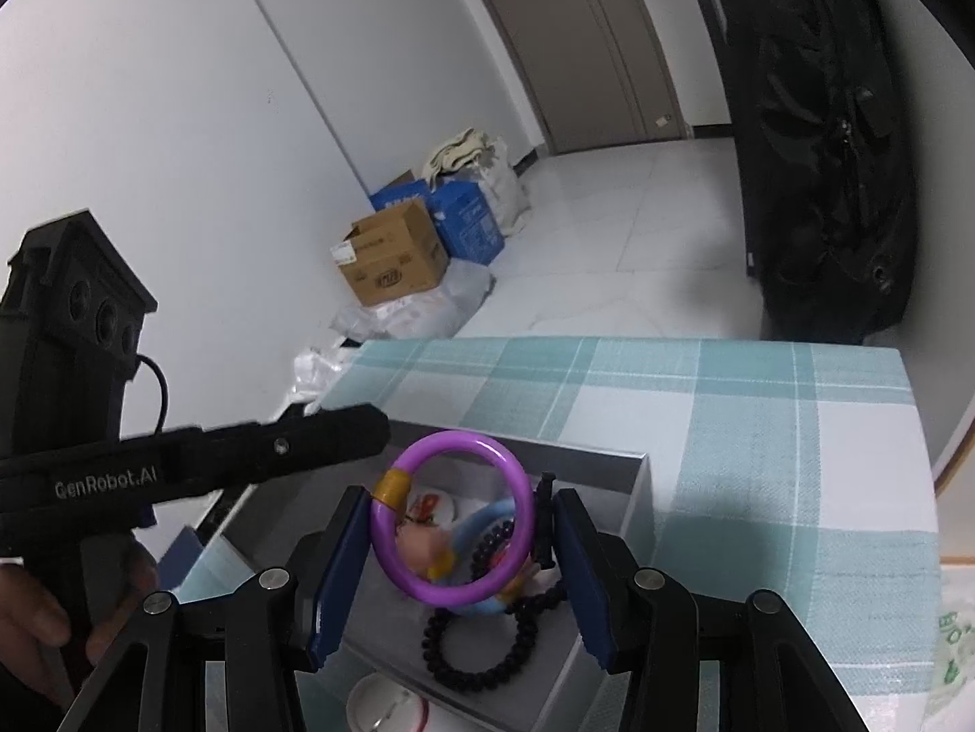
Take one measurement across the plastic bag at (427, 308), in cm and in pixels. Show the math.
Actual size ≈ 44.0 cm
Endpoints: (356, 340), (493, 279)
Size in pixels = √((493 - 356)² + (340 - 279)²) = 150 px
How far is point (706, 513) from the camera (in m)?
0.16
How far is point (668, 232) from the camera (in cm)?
112.6
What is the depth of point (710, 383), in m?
0.20
